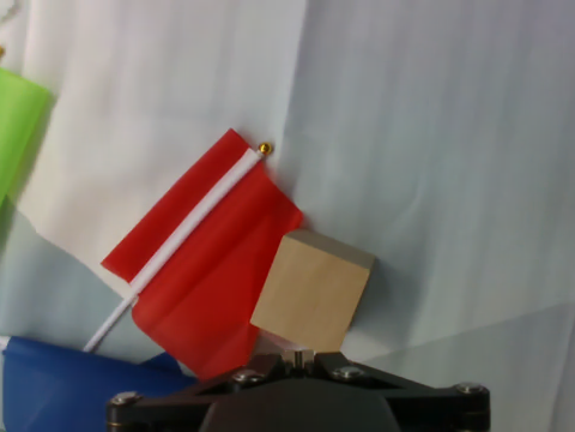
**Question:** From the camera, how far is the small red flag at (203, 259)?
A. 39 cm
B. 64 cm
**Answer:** A.

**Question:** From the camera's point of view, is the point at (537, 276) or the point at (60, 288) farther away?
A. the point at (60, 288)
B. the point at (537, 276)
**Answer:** A.

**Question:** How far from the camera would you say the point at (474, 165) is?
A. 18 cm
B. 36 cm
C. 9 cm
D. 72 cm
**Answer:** B.

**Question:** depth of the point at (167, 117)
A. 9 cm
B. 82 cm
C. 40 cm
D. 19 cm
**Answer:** C.

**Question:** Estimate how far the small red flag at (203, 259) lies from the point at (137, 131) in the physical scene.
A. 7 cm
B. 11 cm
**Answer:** B.

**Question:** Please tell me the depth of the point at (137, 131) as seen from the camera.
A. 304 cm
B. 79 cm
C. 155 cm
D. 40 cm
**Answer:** D.

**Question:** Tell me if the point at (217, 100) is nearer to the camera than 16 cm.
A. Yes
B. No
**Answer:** B.

